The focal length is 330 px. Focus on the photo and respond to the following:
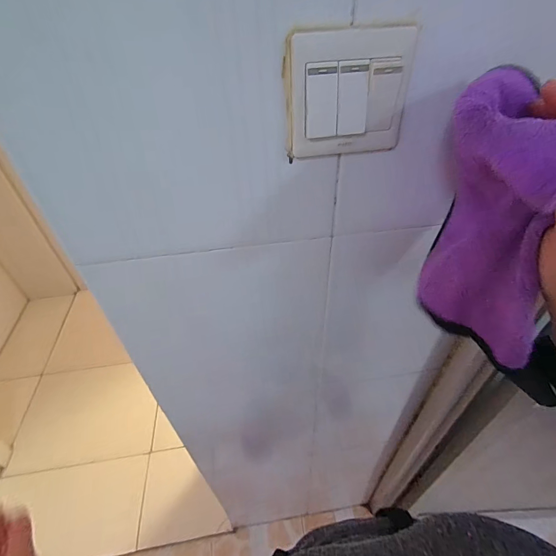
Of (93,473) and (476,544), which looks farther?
(93,473)

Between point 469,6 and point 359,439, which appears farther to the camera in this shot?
point 359,439

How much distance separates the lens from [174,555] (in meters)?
1.13

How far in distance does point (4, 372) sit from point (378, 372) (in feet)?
5.00

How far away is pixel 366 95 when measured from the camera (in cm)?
22.1

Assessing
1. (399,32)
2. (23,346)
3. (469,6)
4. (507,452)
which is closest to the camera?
(399,32)

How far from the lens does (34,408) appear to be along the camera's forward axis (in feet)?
4.58

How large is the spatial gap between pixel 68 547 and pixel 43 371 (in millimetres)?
664

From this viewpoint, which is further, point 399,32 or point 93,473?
point 93,473

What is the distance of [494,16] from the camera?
28.6cm

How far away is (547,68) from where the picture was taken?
0.26 meters

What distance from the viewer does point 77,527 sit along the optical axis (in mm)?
1176

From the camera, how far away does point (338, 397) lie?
50.56 inches

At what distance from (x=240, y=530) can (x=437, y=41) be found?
54.05 inches

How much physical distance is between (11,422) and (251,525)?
97.4 centimetres

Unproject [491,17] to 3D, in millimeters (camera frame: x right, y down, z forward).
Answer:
(212, -258, 289)

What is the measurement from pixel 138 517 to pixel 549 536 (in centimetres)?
126.8

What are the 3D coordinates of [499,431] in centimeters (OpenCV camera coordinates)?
(74.1, 49.6, 114.7)

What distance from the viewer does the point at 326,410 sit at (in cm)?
129.1

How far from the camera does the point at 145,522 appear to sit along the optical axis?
117.9cm

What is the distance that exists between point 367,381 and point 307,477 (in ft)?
1.25

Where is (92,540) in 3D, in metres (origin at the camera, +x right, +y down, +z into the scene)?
(-0.571, 0.799, 1.161)

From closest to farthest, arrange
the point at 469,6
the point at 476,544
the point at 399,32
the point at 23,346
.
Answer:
the point at 399,32, the point at 476,544, the point at 469,6, the point at 23,346
